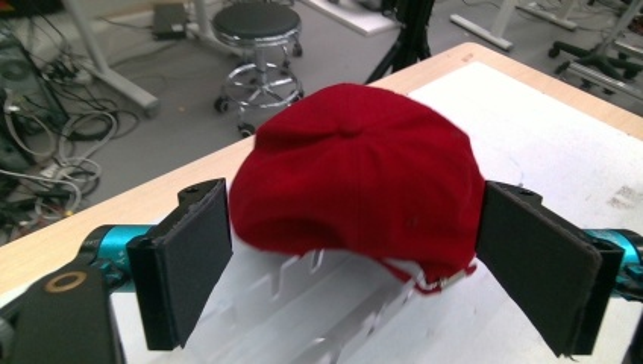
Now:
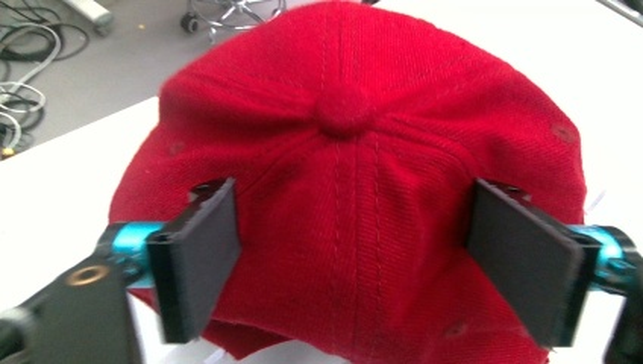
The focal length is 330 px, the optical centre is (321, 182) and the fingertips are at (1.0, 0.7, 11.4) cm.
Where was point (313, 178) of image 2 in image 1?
[337, 153]
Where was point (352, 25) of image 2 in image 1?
[353, 94]
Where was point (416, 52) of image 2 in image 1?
[382, 104]
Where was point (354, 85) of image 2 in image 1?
[355, 117]
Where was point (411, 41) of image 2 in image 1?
[380, 100]
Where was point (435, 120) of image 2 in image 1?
[393, 129]
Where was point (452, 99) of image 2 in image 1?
[400, 121]
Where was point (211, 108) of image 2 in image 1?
[287, 134]
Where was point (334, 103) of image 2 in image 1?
[346, 124]
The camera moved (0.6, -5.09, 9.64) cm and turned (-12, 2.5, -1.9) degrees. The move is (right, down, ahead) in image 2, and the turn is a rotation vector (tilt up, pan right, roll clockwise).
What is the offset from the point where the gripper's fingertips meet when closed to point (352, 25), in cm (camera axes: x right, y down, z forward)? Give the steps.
In image 1: (353, 94)
Lens distortion: small
With the camera's turn undone = (353, 94) rotated by (12, -2.5, 1.9) degrees = (345, 16)
Parallax in y = 16 - 25 = -9 px, too small to triangulate
Depth by eye ~ 13.0 cm
Right of the camera = (x - centre x) * depth / focal length = (352 - 321) * 13.0 / 330 = 1.2 cm
Down from the camera = (y - centre y) * depth / focal length = (25 - 182) * 13.0 / 330 = -6.2 cm
From the fingertips = (right, down, depth) - fingertips = (1.2, -6.2, 13.0) - (1.0, 0.7, 11.4) = (0.2, -6.9, 1.6) cm
Is that point where the fingertips would close? no
